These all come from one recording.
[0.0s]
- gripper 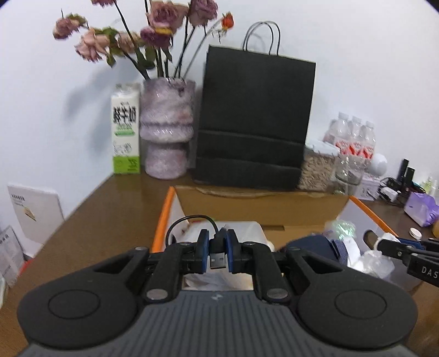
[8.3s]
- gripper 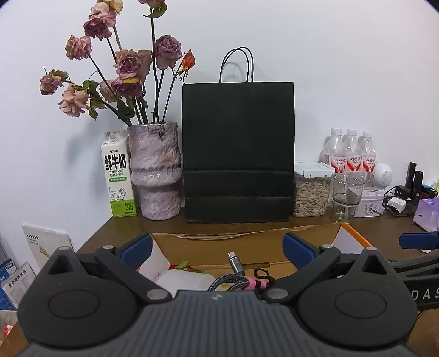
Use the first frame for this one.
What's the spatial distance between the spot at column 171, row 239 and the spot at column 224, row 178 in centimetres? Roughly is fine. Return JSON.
{"value_cm": 29}

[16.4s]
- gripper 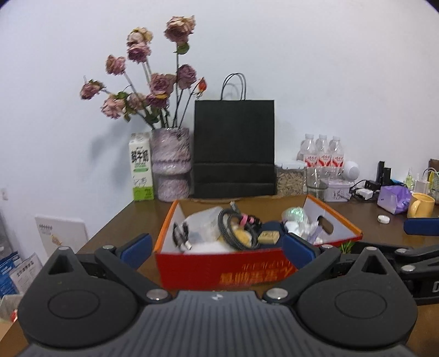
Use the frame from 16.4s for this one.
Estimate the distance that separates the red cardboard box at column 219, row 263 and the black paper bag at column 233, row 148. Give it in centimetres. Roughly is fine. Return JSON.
{"value_cm": 43}

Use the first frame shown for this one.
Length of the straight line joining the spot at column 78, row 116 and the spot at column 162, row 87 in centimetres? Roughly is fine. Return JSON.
{"value_cm": 36}

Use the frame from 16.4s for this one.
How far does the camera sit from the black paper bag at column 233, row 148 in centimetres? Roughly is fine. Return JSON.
{"value_cm": 64}

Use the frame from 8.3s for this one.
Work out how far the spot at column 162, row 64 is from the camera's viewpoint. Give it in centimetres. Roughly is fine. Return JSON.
{"value_cm": 35}

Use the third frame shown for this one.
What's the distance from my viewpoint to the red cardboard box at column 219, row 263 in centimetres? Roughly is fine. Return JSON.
{"value_cm": 26}

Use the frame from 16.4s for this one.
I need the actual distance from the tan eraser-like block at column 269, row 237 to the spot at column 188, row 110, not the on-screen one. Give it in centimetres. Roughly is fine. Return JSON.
{"value_cm": 55}

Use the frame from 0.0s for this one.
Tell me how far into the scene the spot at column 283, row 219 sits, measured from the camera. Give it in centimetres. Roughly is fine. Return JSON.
{"value_cm": 34}

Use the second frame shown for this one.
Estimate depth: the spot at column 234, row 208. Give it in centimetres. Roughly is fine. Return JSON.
{"value_cm": 49}

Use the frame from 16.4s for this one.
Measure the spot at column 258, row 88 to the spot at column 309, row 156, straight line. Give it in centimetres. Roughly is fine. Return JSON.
{"value_cm": 31}

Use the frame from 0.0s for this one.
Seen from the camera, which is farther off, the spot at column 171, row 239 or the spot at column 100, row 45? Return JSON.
{"value": "spot at column 100, row 45"}

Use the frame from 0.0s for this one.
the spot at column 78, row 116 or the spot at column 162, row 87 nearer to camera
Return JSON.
{"value": "spot at column 162, row 87"}

